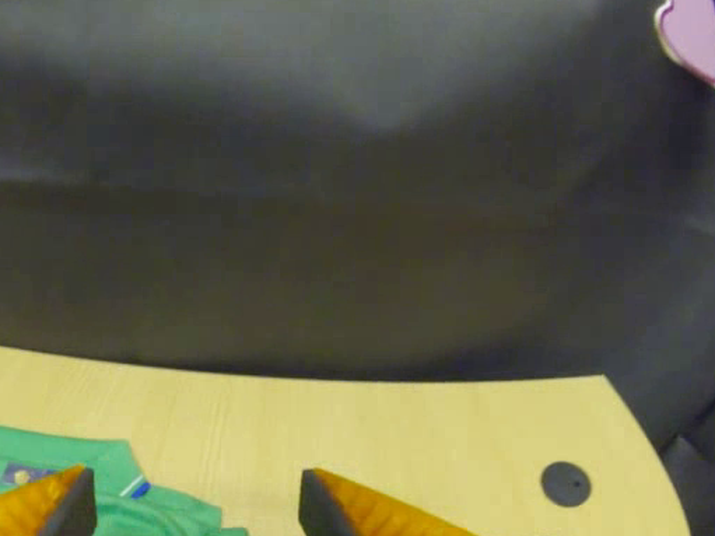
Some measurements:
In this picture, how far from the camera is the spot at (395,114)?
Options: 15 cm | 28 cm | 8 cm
28 cm
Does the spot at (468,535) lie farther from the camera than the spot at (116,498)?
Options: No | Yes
No
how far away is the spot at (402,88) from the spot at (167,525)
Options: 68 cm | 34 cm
34 cm
